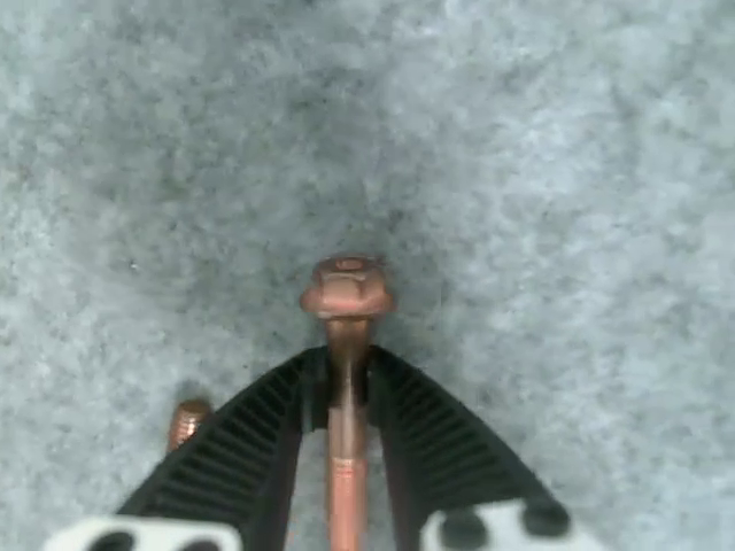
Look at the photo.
The difference in camera distance, the spot at pixel 451,175 minus the spot at pixel 395,440, is 2 centimeters.
From the viewpoint of this photo, the spot at pixel 557,261 is 12 centimeters away.
Going straight from the spot at pixel 451,175 to the spot at pixel 163,282 covers 7 centimeters.
From where the picture was taken, the spot at pixel 532,40 is about 11 centimeters away.
